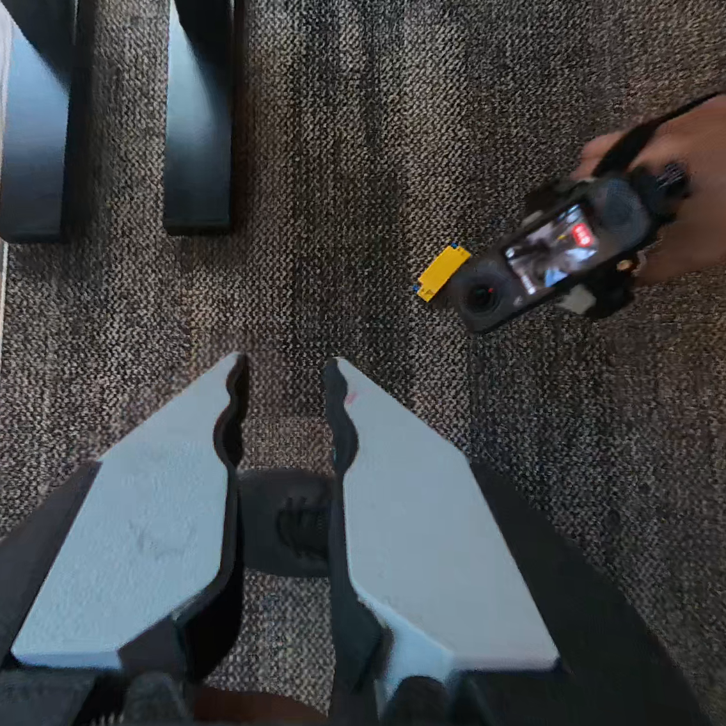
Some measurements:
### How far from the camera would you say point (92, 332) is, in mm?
Estimated at 548 mm.

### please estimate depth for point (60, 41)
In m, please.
Depth: 0.580 m.

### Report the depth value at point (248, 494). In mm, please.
Roughly 499 mm from the viewpoint.

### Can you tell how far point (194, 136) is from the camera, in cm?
Its depth is about 57.4 cm.

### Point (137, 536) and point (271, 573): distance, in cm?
The distance is about 47.4 cm.

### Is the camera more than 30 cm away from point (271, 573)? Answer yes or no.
Yes

